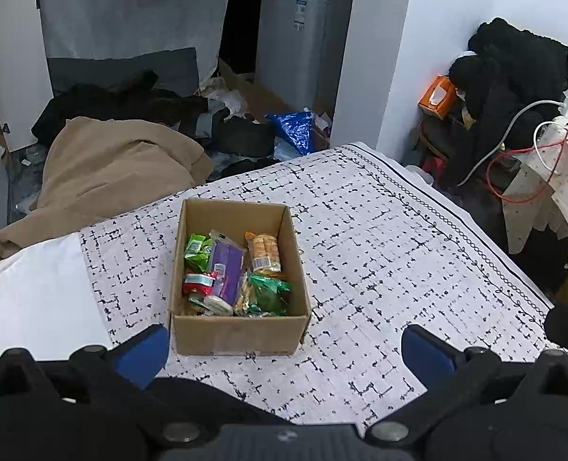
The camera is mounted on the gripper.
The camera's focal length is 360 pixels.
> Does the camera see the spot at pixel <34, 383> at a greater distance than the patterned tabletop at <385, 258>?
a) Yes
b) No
b
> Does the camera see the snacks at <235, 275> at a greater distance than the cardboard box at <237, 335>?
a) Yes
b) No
a
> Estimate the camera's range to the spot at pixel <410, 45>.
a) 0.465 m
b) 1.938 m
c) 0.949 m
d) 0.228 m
c
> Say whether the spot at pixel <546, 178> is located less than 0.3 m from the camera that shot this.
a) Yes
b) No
b
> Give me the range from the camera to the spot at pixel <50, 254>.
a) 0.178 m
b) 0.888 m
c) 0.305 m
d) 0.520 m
d
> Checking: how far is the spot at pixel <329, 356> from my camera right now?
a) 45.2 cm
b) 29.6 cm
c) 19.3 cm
a
